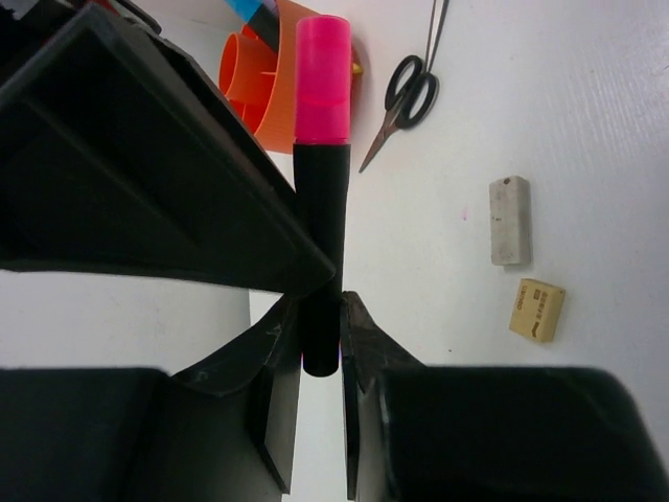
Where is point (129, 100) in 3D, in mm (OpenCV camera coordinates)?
(-47, -35, 91)

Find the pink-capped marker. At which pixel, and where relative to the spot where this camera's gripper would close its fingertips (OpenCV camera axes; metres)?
[321,157], offset (0.002, -0.043, -0.041)

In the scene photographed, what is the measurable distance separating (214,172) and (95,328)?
0.601m

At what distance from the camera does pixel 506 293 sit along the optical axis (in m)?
0.258

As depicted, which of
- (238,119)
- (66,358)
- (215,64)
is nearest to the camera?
(238,119)

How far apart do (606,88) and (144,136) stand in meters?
0.230

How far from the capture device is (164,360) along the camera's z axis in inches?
24.59

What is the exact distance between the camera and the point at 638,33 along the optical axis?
0.202 metres

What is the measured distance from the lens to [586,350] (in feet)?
0.704

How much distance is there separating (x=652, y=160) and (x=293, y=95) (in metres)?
0.277

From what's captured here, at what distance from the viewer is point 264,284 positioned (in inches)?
4.38

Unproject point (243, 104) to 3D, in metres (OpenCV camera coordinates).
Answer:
(-0.103, -0.166, 0.445)

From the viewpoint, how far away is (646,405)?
191 mm

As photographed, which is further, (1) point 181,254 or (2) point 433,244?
(2) point 433,244

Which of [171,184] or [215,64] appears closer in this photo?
[171,184]

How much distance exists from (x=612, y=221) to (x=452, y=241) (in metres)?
0.108

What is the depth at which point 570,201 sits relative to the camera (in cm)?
22.7

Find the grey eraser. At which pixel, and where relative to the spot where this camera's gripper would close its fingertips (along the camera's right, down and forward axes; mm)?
[509, 220], offset (111, -38, 99)

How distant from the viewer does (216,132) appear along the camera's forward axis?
9.9cm

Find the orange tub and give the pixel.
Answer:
[261, 99]
